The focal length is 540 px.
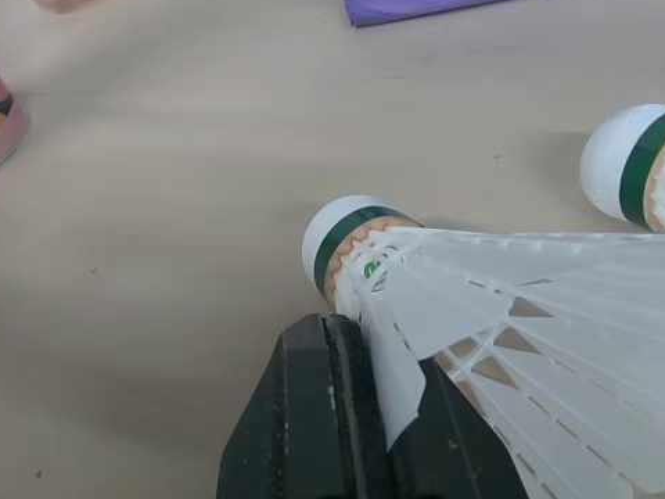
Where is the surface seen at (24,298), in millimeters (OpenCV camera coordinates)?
(-92, 15, 157)

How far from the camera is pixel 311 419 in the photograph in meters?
0.06

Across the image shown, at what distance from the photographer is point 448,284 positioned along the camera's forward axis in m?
0.10

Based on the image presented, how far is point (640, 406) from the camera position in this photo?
95mm

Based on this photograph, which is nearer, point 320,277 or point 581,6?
point 320,277

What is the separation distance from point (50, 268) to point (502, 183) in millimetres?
136

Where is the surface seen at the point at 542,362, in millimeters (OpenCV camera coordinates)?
(39, 21, 103)

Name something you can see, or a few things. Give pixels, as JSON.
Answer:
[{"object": "white shuttlecock", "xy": [503, 320]}]

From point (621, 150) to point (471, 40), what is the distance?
93 mm

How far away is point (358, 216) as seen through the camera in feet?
0.39

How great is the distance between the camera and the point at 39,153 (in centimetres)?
21.6

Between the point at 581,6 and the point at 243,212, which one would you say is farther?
the point at 581,6

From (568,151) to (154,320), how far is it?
121 mm

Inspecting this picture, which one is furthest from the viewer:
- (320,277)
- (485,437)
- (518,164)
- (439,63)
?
(439,63)

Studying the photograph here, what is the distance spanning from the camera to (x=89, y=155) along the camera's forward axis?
0.21 meters

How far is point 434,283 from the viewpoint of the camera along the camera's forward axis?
9.9cm

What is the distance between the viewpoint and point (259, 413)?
6.7 cm

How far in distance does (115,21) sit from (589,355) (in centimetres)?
28.9
